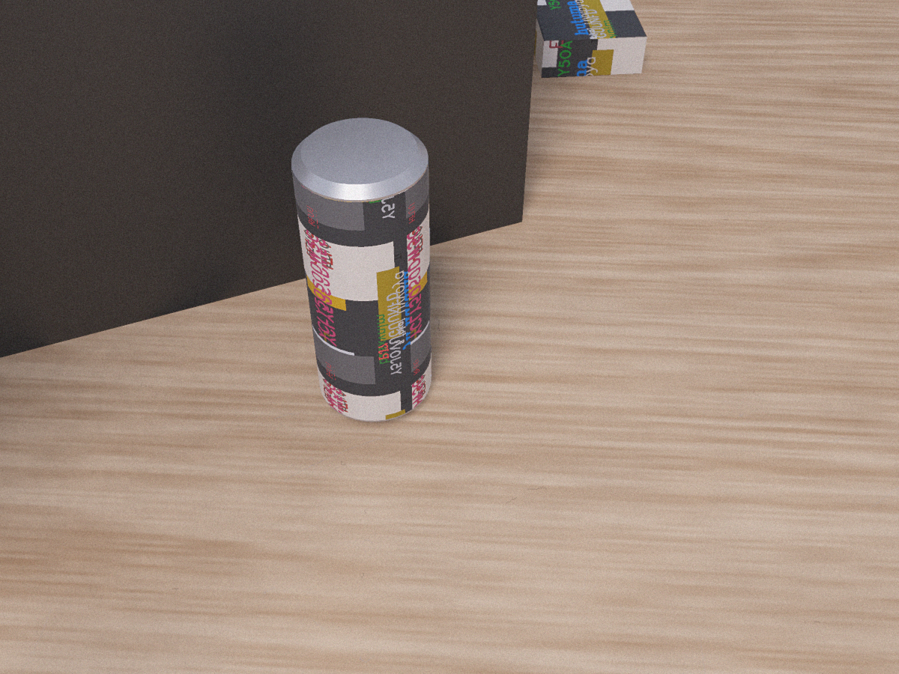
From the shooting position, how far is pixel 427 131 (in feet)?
1.639

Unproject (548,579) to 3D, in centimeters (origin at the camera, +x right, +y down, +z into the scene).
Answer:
(4.0, 9.8, 40.3)

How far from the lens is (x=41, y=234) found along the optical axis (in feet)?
1.488

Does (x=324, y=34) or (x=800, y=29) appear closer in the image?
(x=324, y=34)

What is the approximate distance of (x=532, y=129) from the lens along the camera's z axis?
2.082 ft

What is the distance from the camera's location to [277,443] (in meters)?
0.452

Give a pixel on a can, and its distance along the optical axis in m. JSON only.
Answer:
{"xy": [367, 264], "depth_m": 0.390}

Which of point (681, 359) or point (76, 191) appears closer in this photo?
point (76, 191)

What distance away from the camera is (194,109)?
442 mm

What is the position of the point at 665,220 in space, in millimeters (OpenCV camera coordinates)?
(123, -67, 569)

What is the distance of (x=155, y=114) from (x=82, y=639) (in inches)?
8.69

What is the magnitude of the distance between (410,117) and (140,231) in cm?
14.1

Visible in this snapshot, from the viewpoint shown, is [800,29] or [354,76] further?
[800,29]

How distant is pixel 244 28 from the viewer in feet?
1.398

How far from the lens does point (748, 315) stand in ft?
1.684

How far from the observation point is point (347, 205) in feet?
1.212

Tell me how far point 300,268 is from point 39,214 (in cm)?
13.3

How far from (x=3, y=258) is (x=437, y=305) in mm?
208
